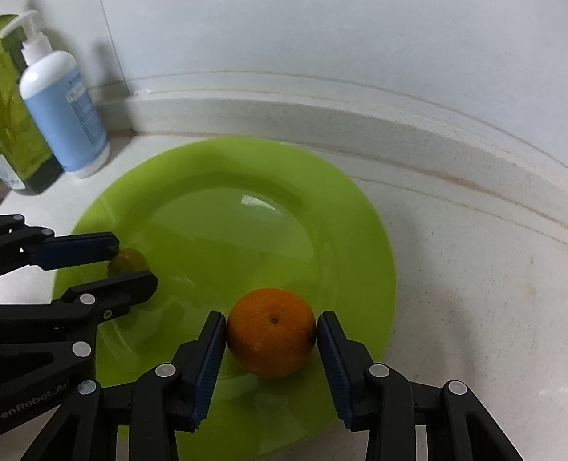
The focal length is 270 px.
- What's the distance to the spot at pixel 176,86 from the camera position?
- 226 millimetres
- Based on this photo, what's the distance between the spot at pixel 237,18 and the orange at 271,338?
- 220 millimetres
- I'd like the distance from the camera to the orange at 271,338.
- 101 millimetres
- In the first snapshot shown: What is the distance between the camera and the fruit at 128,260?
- 143 millimetres
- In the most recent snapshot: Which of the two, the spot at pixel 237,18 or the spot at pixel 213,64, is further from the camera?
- the spot at pixel 213,64
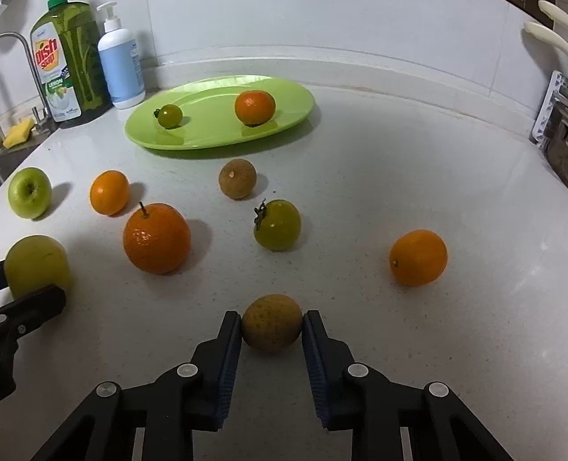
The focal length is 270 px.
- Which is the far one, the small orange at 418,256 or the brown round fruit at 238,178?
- the brown round fruit
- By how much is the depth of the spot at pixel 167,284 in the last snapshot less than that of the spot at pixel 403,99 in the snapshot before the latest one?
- 43 millimetres
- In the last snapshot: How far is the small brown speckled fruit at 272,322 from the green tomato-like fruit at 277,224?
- 59 millimetres
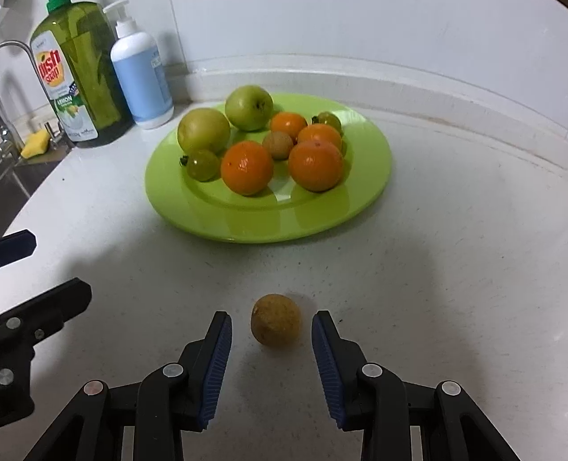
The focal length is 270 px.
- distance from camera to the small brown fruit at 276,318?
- 133 millimetres
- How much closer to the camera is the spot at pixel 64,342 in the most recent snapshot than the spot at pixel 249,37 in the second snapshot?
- 208 millimetres
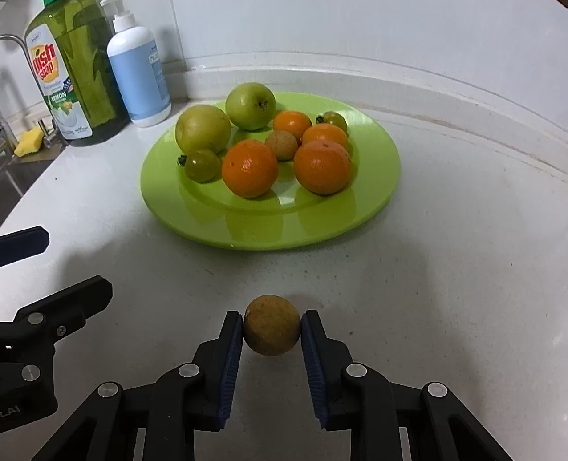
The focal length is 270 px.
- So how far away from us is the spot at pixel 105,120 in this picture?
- 285 millimetres
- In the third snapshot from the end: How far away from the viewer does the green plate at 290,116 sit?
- 261 millimetres
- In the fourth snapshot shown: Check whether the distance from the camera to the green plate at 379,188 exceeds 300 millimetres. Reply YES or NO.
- NO
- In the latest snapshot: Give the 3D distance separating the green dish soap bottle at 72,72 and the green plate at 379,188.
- 357 millimetres
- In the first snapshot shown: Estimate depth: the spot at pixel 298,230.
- 179 millimetres
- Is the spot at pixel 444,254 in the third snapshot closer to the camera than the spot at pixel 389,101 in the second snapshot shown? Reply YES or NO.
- YES
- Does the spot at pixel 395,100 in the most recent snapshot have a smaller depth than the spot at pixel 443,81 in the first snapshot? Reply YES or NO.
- NO
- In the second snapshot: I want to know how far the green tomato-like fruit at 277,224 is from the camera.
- 151 millimetres
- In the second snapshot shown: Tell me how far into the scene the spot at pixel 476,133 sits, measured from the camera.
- 323 millimetres
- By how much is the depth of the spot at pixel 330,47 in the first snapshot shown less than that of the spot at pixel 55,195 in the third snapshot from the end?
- 37 millimetres
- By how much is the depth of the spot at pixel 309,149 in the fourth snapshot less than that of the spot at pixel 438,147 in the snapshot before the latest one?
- 78 millimetres
